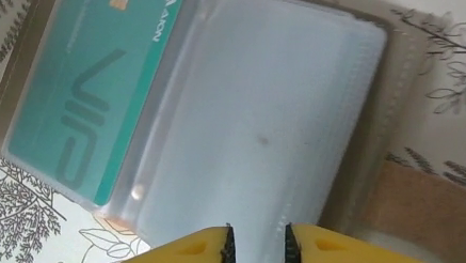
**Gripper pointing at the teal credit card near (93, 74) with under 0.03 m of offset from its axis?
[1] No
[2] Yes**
[1] No

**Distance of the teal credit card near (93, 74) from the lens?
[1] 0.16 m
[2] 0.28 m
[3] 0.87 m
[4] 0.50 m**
[1] 0.16 m

